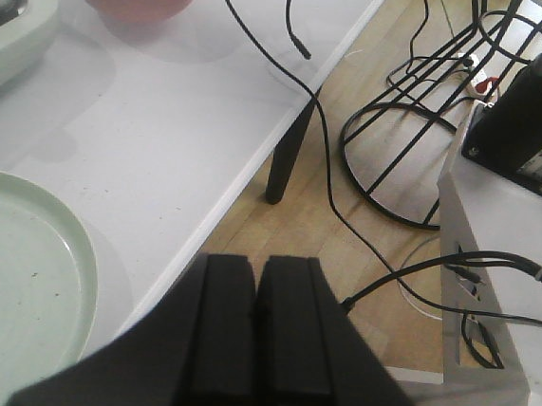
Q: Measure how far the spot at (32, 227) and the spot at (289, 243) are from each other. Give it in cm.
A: 96 centimetres
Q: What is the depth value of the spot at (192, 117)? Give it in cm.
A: 40 centimetres
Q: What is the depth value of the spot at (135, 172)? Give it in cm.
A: 36 centimetres
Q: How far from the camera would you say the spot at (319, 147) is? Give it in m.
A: 1.44 metres
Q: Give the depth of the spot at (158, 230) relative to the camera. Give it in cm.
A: 34 centimetres
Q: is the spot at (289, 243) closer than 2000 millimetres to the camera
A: yep
